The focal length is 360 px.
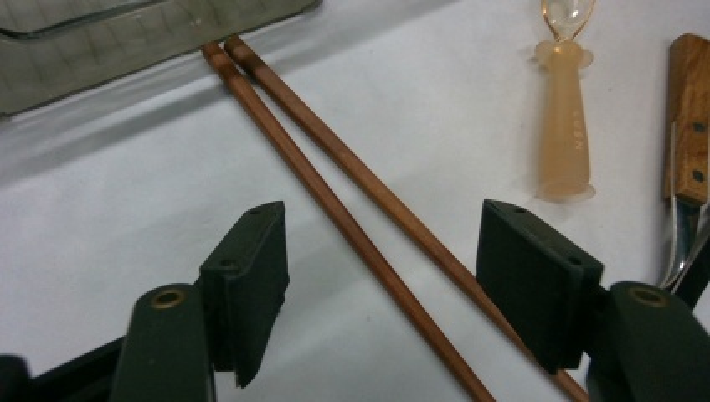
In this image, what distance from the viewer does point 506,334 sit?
0.449ft

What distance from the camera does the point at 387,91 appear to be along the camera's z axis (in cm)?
16.3

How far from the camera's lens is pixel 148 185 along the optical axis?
0.441ft

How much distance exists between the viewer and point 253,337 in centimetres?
7.1

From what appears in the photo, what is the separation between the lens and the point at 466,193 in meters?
0.153

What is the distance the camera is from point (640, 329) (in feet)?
0.185

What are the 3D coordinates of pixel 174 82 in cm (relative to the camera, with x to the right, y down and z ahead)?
(-7.4, -4.9, 14.8)

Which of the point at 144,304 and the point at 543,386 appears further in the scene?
the point at 543,386

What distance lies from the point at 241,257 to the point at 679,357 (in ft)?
0.235

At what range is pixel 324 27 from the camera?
16.8 centimetres

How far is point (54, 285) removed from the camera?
12.0 cm

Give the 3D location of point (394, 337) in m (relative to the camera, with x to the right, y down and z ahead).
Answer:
(0.014, 0.049, 0.131)

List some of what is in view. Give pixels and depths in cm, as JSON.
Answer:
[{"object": "sticks", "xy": [364, 243], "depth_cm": 13.8}]

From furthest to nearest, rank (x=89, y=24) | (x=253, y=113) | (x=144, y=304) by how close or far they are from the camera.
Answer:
(x=253, y=113)
(x=89, y=24)
(x=144, y=304)

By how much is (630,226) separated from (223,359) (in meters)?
0.173

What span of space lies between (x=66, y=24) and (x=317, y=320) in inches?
4.93

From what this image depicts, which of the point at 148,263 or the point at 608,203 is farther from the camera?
the point at 608,203

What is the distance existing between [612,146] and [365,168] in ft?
0.395
